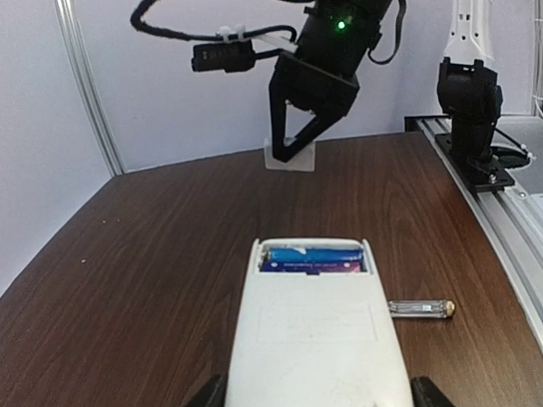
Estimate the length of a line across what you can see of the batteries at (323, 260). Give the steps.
True span ≈ 4.2 cm
Edge pixels: (263, 259), (362, 262)
Span in the image = √((362 - 263)² + (262 - 259)²) = 99 px
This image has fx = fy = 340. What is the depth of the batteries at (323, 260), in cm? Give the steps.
Distance from the camera = focal length × true span / span in the image = 340 × 4.2 / 99 = 14.4 cm
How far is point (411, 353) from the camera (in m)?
0.237
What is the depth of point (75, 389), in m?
0.234
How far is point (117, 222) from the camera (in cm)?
50.1
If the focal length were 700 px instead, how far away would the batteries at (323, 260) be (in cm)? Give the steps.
Distance from the camera = focal length × true span / span in the image = 700 × 4.2 / 99 = 29.7 cm
